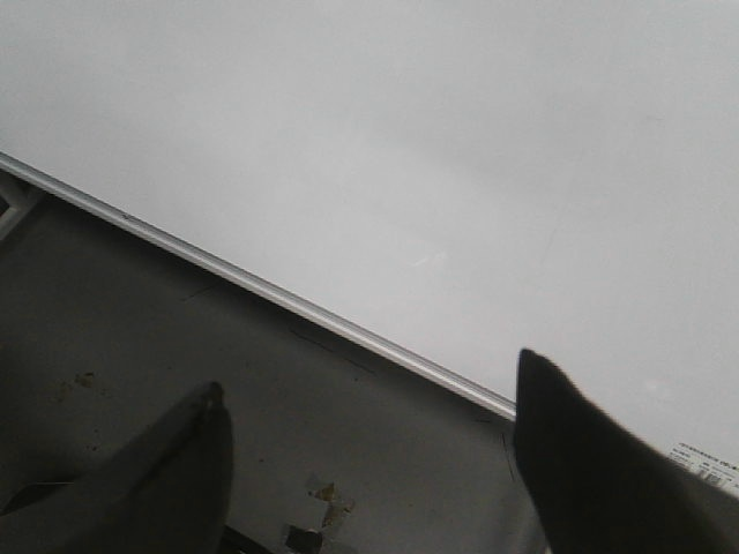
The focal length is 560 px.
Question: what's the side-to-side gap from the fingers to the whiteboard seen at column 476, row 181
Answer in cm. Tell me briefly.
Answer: Should be 7.7cm right.

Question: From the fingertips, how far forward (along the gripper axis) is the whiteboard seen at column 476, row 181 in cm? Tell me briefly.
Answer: 29.7cm more.

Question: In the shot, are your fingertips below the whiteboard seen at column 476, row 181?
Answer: Yes.

